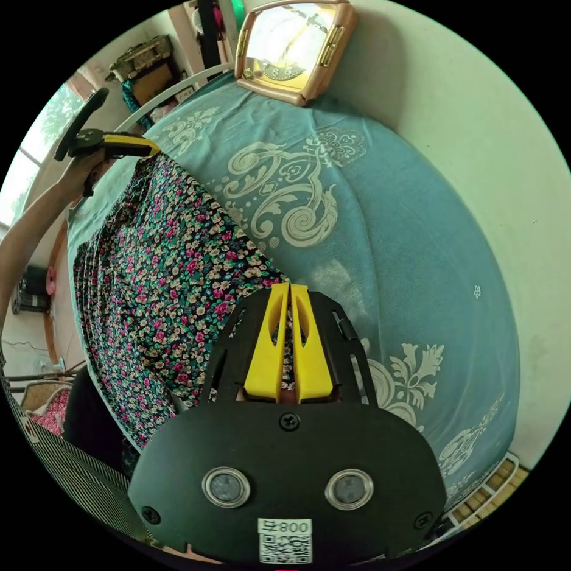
How far into the scene is the spot at (246, 430), counting from the camera? Give it in cm. Tell me briefly. Answer: Maybe 4.0 centimeters.
Please verify whether the lens is less than 6.6 centimeters from the spot at (321, 417). Write 1 for yes and 0 for no. Answer: 1
Where along the depth axis is the spot at (215, 425), counting from the camera? Give it in cm. Tell me briefly. Answer: 4.0 centimeters or so.
If I'm looking through this camera, how far away is the spot at (252, 416)? Give it in cm. Tell me briefly. Answer: Looks like 4.4 centimeters.
How far off is the spot at (265, 422) from whoever took this picture? Give it in cm. Answer in a sentence. Answer: It's about 4.2 centimeters away.
What's the straight distance from the spot at (246, 430) over to the spot at (321, 417)? Give it in cm. Answer in a sentence. Answer: I'd say 2.4 centimeters.
Camera-to-spot at (247, 423) range? Give it in cm. Tell me briefly. Answer: Roughly 4.2 centimeters from the viewpoint.
